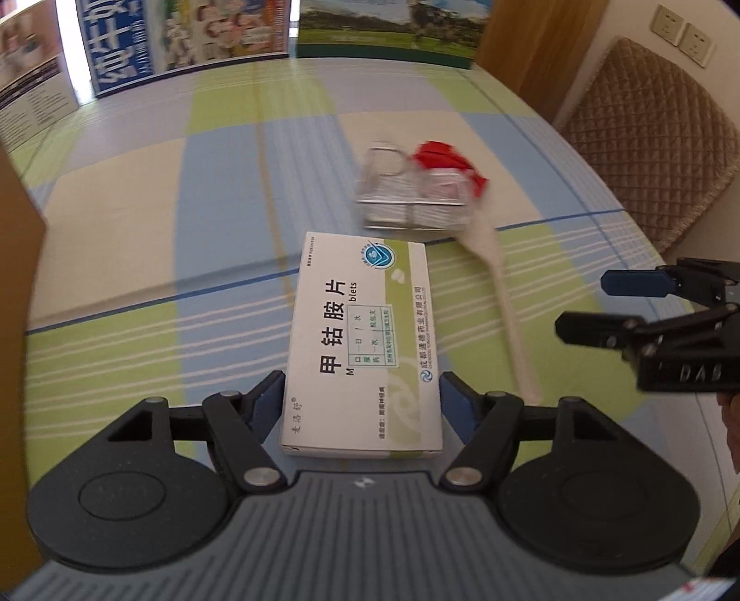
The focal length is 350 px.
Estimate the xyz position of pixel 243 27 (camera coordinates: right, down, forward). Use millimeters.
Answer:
(-149, -331, 317)

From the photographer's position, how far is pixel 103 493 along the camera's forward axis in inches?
1.70

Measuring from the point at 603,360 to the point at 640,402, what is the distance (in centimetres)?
4.9

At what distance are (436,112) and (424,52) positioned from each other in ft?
0.538

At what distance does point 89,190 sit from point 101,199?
0.024 m

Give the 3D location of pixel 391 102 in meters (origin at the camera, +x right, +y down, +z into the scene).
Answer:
(0.032, -0.208, 0.335)

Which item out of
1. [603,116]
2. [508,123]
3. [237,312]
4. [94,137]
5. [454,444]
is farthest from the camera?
[603,116]

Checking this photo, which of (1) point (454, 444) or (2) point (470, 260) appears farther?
(2) point (470, 260)

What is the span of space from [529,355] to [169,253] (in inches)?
9.46

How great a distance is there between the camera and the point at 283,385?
0.137 m

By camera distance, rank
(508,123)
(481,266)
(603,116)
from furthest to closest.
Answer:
(603,116) → (508,123) → (481,266)

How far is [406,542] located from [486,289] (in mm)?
195

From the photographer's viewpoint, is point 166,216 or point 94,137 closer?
point 166,216

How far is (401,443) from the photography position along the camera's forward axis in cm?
12.6

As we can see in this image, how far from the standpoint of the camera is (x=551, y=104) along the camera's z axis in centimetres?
74.5

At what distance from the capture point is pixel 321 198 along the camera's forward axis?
24.1 centimetres

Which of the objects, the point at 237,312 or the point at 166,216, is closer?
the point at 237,312

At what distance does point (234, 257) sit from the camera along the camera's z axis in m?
0.205

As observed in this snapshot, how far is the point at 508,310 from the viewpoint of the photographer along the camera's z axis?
0.688 ft

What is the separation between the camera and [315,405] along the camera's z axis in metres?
0.132

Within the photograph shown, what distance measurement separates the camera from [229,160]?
9.95 inches

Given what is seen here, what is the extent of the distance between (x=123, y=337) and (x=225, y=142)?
0.614 feet

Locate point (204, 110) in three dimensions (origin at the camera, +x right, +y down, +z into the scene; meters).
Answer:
(-0.163, -0.188, 0.291)
